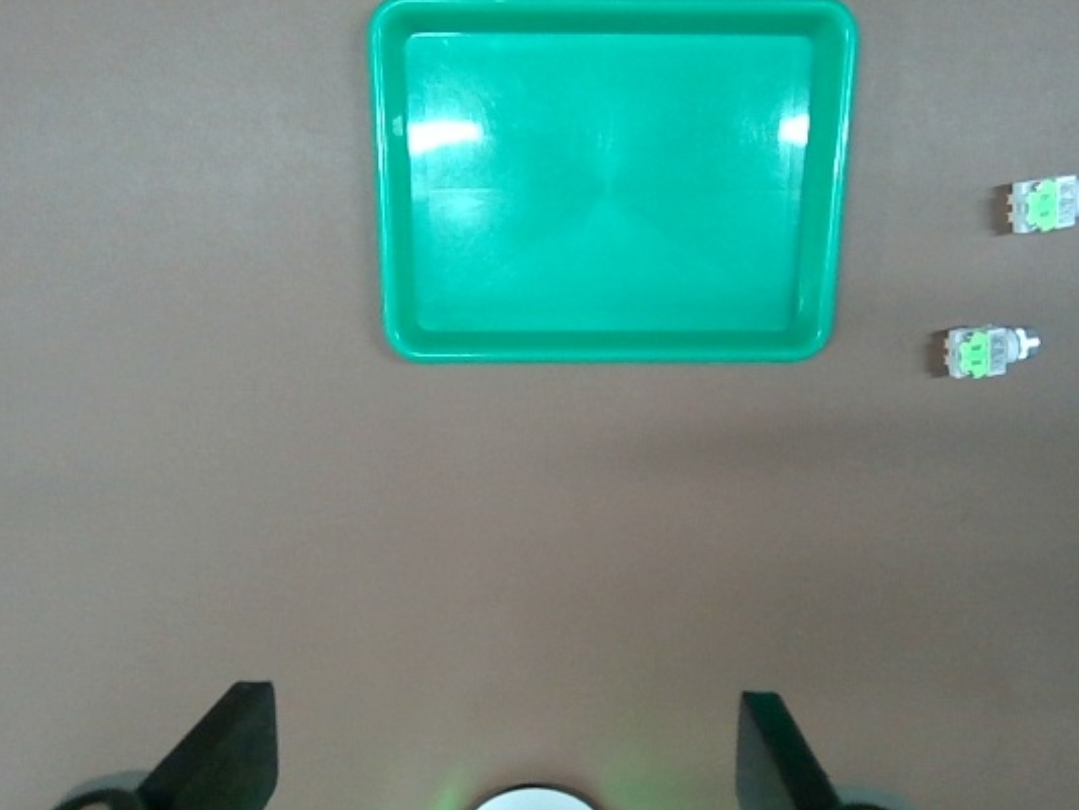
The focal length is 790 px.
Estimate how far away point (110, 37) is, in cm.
54.6
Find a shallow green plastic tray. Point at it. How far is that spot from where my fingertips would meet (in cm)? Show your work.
Where the fingertips would meet: at (507, 736), depth ≈ 16.4 cm
Shallow green plastic tray: at (616, 169), depth ≈ 57.9 cm
Ahead = object depth - fingertip depth = 57.9 - 16.4 = 41.5 cm
Right of the fingertips ≈ 5.4 cm
Down from the fingertips ≈ -26.2 cm
Total distance = √(ahead² + right² + down²) = √(41.5² + 5.4² + (-26.2)²) = 49.4 cm
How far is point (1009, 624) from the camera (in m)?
0.698
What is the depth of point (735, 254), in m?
0.598
